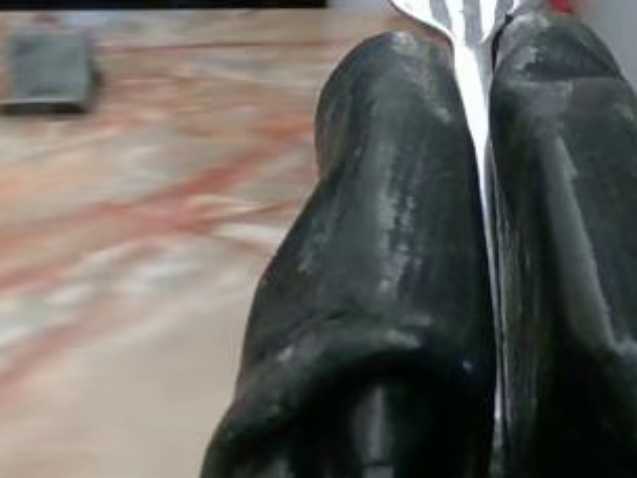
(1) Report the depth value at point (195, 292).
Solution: About 384 mm.
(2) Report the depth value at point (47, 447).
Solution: About 301 mm.
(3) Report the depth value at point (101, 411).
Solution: About 316 mm.
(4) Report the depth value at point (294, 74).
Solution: About 680 mm.
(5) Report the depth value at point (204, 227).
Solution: About 437 mm.
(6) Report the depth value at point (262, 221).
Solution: About 444 mm.
